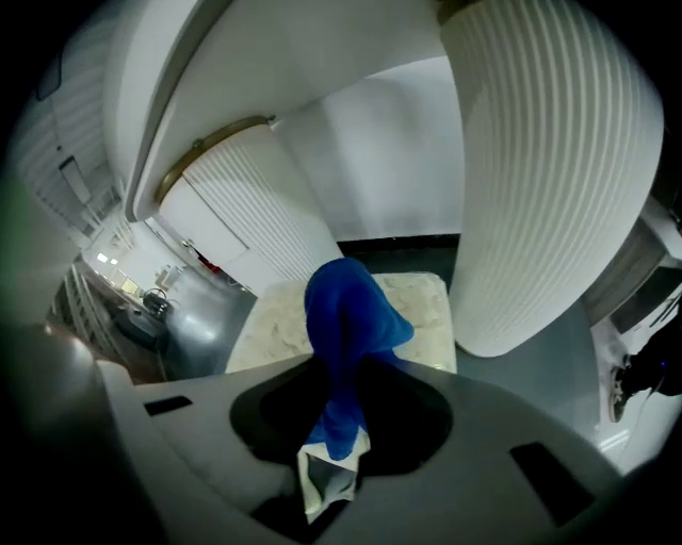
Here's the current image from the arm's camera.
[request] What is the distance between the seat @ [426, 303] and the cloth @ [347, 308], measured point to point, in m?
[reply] Best guess: 0.140m.
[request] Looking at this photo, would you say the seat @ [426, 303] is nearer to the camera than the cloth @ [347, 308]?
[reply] no
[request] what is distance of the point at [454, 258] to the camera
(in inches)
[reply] Roughly 26.0in from the viewpoint.
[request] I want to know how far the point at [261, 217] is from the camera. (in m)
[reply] Maybe 0.345m.
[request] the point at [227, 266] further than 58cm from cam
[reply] no
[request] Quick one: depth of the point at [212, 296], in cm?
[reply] Roughly 131.6cm.
